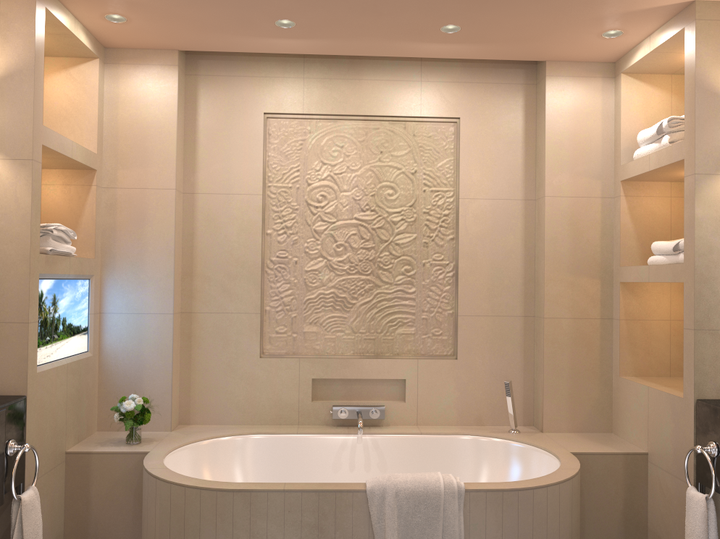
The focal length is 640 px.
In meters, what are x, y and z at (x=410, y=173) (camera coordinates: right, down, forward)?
(0.28, -0.53, 3.53)

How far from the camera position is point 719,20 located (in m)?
2.65

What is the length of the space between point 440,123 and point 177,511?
7.67ft

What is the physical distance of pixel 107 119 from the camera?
3.29m

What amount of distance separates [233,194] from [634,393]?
7.49 feet

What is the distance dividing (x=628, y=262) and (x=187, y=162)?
238 centimetres

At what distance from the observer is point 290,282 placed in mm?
3489

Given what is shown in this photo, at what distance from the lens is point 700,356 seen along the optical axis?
2622 mm

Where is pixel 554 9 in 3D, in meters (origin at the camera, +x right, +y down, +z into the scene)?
(0.84, -1.12, 2.76)

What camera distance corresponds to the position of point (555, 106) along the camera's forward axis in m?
3.39

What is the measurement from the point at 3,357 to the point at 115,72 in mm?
1571

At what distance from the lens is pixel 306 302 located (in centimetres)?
349

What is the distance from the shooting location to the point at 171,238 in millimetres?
3291

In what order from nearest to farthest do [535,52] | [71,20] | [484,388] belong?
[71,20], [535,52], [484,388]

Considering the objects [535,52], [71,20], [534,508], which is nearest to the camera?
[534,508]

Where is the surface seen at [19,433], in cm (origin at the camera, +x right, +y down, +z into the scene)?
(-129, 62, 244)

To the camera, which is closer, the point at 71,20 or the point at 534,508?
the point at 534,508

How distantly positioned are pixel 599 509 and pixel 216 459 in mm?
1835

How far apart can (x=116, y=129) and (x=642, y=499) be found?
3135mm

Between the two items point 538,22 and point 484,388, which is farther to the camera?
point 484,388

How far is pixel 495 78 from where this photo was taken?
11.6ft

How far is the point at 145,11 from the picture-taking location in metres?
2.84

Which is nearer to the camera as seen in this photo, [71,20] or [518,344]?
[71,20]
